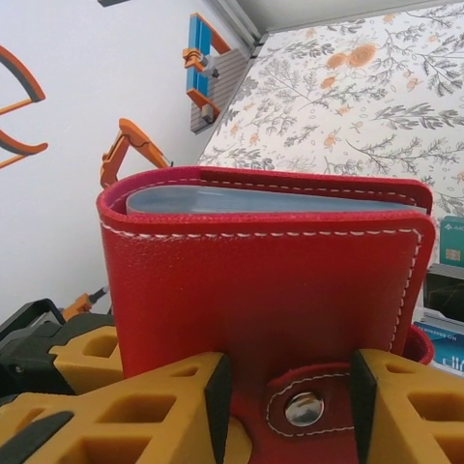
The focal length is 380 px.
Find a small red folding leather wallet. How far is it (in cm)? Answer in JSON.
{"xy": [284, 292], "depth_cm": 8.0}
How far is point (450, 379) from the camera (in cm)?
7.4
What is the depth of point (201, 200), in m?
0.085
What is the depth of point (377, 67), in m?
0.491
